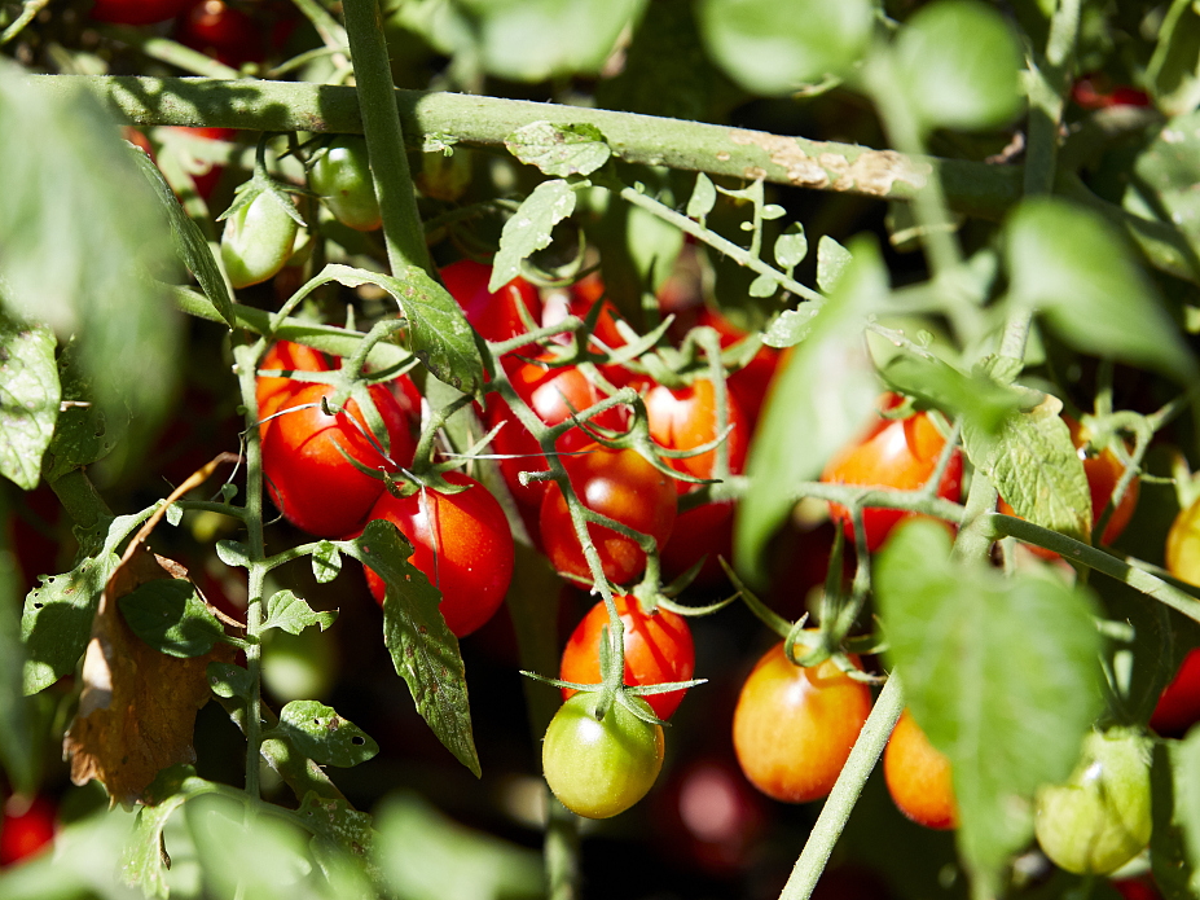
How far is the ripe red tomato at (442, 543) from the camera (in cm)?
88.4
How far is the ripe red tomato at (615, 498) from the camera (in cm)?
88.8
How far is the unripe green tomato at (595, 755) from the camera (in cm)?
85.9
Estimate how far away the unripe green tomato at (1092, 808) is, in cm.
88.8
